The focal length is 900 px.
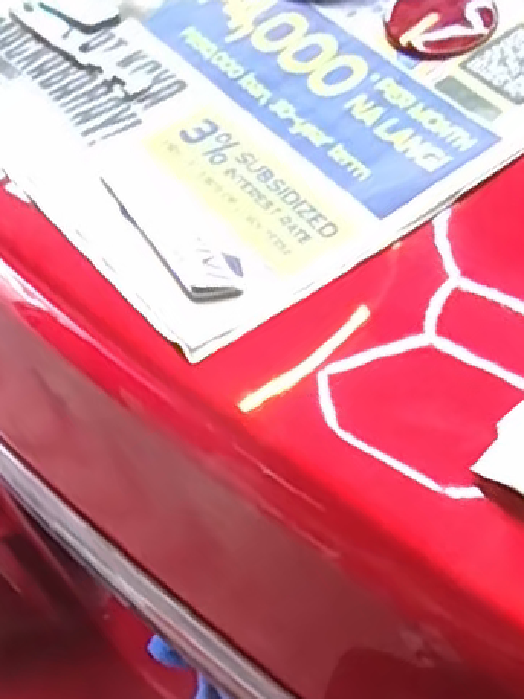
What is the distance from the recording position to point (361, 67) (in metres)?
0.495

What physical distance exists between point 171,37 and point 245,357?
24.0 centimetres

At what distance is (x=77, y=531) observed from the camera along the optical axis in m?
0.532

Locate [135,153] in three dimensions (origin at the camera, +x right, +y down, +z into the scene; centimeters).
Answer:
(-6.3, -9.6, 48.0)

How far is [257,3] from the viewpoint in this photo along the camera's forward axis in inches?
21.45

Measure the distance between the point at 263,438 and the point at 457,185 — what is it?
0.165m

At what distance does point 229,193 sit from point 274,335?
96 mm

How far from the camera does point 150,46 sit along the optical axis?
1.751ft

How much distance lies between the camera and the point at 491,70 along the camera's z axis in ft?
1.568

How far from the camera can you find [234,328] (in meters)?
0.388

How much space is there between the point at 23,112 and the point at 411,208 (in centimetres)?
22.2

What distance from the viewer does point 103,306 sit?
1.331 ft

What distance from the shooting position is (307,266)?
1.348ft

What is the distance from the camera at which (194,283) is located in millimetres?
407

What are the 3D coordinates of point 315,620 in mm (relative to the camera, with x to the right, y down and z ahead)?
(25, 129, 410)

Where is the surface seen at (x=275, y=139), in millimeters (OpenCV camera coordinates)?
(8, -101, 470)
